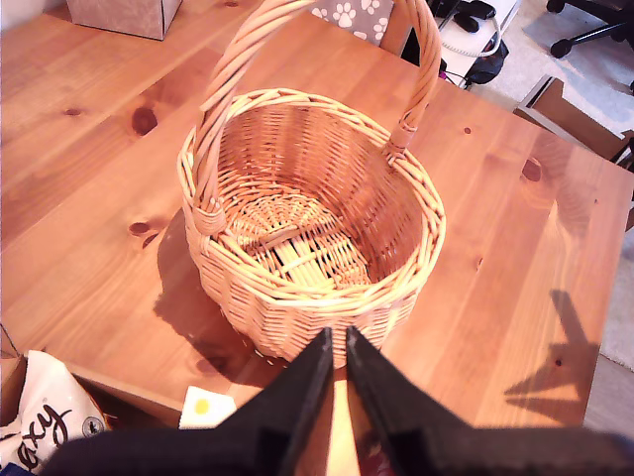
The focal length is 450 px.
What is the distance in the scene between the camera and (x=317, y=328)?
28.8 centimetres

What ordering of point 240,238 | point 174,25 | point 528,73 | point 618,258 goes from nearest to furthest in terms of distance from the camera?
point 240,238
point 618,258
point 174,25
point 528,73

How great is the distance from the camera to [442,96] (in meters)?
0.591

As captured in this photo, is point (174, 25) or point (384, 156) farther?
point (174, 25)

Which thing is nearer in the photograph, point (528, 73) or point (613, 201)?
point (613, 201)

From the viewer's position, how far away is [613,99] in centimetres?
197.8

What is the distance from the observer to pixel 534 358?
0.413m

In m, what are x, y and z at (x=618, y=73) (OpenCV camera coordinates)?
(1.380, -0.794, 2.100)

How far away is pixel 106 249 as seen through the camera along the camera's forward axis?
15.80 inches

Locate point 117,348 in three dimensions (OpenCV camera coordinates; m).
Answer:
(-0.164, 0.084, 0.358)

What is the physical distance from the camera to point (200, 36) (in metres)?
0.577

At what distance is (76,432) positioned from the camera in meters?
0.269

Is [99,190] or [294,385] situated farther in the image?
[99,190]

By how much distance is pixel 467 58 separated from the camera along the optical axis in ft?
4.126

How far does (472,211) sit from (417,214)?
18.0 centimetres

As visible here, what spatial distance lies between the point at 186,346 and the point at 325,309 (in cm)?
15.5

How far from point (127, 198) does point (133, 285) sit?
9.3 cm

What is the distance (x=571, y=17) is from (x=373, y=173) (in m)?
2.541

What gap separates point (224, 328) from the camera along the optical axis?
1.250 feet

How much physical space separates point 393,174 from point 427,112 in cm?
24.7

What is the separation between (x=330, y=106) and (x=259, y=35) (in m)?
0.160

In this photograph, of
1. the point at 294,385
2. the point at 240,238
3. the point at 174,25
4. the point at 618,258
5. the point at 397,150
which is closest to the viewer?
the point at 294,385

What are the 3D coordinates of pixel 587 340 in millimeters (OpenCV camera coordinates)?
(253, 93, 432)
